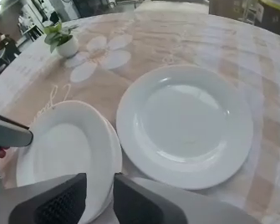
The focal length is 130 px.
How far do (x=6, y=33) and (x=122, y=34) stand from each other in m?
5.596

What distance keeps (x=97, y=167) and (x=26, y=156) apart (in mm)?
113

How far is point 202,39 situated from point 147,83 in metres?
0.167

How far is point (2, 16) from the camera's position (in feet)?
6.513

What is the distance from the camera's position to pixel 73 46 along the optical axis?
259 millimetres

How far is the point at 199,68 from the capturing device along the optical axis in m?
0.176

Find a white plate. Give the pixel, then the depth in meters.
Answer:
[64, 153], 0.130 meters

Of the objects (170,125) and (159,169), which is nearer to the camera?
(159,169)

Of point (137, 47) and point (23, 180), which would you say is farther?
point (137, 47)

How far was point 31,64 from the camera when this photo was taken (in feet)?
1.046

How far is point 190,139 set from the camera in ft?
0.439

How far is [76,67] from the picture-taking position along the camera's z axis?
24.3 cm

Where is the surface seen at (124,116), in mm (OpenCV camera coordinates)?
(-18, 6, 148)

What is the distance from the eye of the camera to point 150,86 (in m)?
0.174

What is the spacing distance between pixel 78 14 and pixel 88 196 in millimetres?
4085

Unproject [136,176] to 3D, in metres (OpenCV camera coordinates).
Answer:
(-0.001, 0.064, 0.120)

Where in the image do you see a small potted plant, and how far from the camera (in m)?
(61, 41), 0.232 m

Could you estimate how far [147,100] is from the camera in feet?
0.549

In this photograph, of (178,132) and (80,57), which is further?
(80,57)
